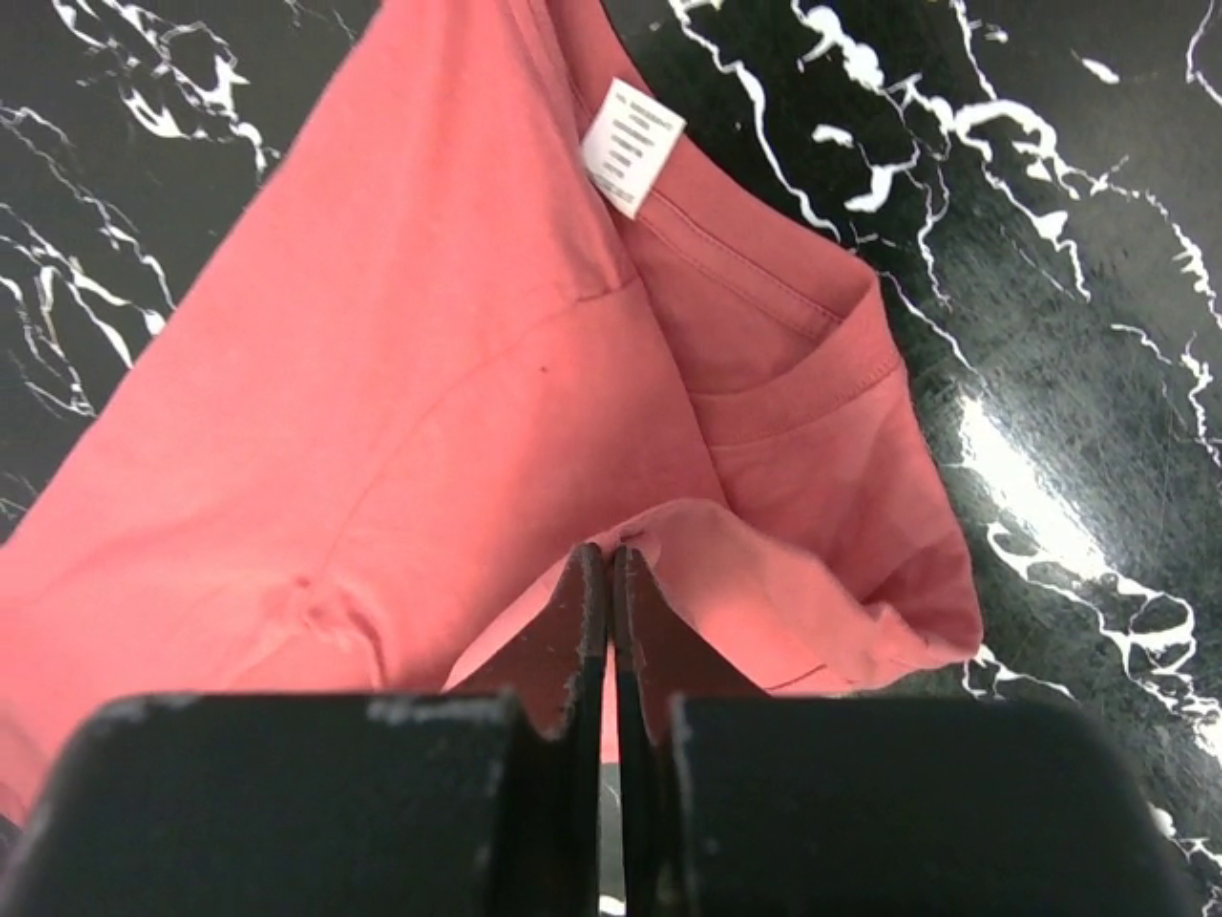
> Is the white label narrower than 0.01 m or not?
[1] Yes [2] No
[2]
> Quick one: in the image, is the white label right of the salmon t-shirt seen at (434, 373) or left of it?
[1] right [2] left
[1]
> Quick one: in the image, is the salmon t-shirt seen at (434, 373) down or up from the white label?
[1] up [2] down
[2]
